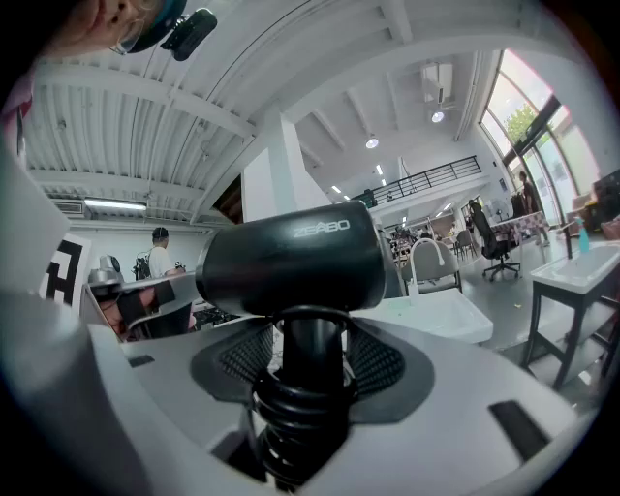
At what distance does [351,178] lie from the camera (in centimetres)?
583.7

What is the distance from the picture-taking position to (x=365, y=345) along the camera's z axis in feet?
0.25

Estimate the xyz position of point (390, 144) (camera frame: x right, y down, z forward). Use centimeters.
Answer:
(311.9, -389.2, 455.5)

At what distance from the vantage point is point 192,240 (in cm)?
326.4

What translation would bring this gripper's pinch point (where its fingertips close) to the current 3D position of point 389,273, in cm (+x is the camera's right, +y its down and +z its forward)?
(57.9, 14.5, 85.5)

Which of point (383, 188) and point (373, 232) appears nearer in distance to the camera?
point (373, 232)

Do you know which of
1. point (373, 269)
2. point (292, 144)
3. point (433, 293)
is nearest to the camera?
point (373, 269)

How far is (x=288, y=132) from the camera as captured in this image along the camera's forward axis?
115.7 cm

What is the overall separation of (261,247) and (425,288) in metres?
1.35

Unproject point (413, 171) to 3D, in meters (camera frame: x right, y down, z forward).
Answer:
(3.846, -2.757, 4.452)

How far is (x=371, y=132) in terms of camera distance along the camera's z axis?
14.912ft

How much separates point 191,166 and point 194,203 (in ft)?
3.85

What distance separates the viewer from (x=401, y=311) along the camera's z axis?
0.66 m

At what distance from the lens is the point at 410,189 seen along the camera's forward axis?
4456 mm

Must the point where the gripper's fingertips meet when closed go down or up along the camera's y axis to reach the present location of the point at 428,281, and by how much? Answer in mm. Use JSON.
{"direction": "down", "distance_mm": 247}

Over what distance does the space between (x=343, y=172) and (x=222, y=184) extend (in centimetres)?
515.2

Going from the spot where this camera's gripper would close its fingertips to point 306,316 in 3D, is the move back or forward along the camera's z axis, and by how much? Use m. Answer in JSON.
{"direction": "back", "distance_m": 0.021}

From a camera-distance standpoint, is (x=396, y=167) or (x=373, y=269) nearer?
(x=373, y=269)

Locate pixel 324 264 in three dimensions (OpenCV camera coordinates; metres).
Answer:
(0.008, 0.011, 0.083)

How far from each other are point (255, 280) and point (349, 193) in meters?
6.71

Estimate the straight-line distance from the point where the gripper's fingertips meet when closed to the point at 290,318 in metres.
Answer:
0.02

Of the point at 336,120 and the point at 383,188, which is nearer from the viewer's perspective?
the point at 336,120

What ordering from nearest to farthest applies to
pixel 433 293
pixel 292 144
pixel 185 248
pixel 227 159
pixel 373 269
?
pixel 373 269 < pixel 433 293 < pixel 292 144 < pixel 227 159 < pixel 185 248

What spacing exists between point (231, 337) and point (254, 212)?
1.87 metres

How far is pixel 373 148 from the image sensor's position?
4973mm

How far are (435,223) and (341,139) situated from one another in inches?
189.64

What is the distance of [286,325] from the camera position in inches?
3.52
